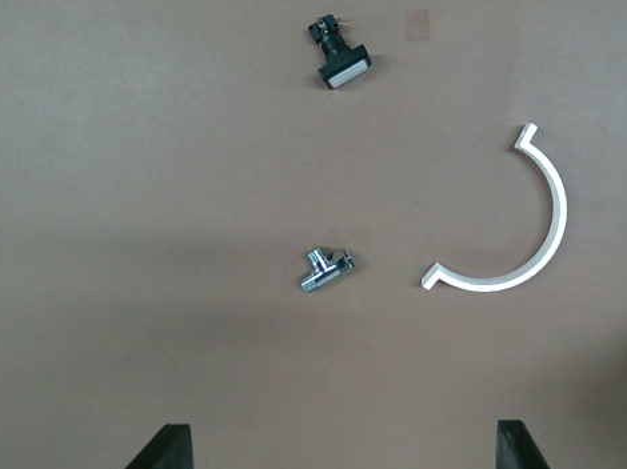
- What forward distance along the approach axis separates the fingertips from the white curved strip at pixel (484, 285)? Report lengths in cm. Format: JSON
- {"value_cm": 37}
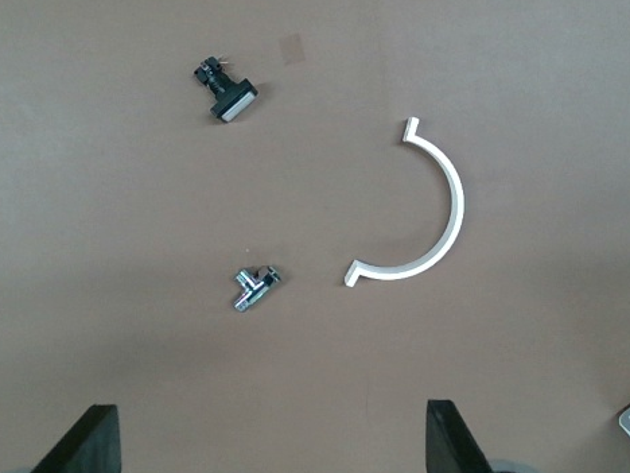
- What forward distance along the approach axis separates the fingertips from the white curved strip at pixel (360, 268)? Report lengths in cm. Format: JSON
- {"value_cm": 40}
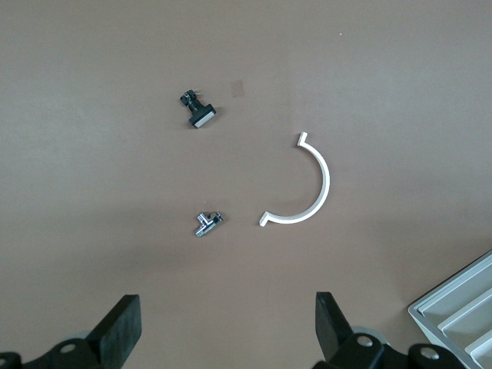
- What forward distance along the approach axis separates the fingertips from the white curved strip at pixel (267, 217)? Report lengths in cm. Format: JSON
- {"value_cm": 41}
